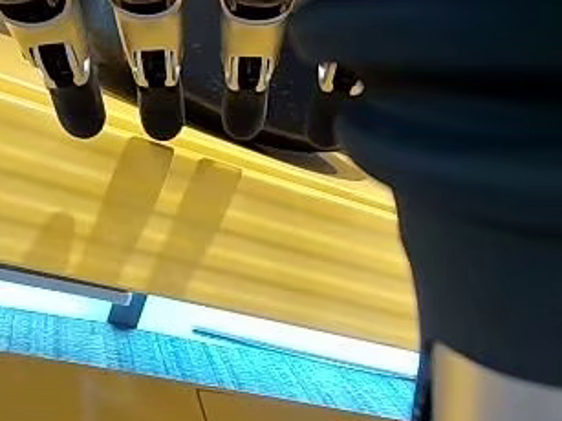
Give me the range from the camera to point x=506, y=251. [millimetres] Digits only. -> 59
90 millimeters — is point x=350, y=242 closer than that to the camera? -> No
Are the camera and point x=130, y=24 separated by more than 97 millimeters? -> Yes
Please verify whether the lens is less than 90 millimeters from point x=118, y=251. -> No
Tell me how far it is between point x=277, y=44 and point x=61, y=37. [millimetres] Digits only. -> 54
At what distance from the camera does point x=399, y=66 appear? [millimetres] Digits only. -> 59
